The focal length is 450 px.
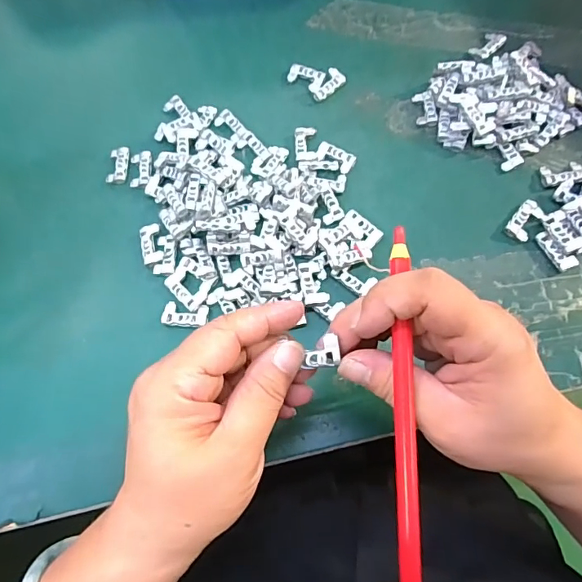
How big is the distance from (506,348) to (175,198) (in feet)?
0.787

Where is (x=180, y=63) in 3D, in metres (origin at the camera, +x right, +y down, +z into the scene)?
(-0.096, -0.199, 0.396)

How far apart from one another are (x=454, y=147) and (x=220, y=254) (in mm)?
193

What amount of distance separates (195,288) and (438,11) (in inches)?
12.72

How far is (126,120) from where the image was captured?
0.375 metres

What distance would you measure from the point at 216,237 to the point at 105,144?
0.139m

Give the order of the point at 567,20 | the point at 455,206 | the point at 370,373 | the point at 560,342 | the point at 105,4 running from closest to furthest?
the point at 370,373, the point at 560,342, the point at 455,206, the point at 567,20, the point at 105,4

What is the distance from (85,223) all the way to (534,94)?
35.5cm

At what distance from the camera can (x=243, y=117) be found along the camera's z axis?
14.33 inches

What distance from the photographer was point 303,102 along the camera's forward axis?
0.371m

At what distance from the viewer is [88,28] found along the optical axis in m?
0.421

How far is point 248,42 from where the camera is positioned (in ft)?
1.310

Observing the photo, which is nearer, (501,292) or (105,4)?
(501,292)

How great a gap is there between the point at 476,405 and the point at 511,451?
0.025 m

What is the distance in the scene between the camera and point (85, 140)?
0.369m

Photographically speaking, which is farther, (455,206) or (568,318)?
(455,206)

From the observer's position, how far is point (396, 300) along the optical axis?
0.183 meters

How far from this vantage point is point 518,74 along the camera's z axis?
0.344 metres

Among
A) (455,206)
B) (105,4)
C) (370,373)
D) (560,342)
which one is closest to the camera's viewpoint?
(370,373)

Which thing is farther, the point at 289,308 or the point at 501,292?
the point at 501,292

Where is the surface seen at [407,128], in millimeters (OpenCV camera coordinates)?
(91, -127, 357)

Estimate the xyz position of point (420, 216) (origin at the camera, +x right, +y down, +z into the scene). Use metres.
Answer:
(0.094, -0.054, 0.331)

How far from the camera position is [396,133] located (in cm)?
35.7
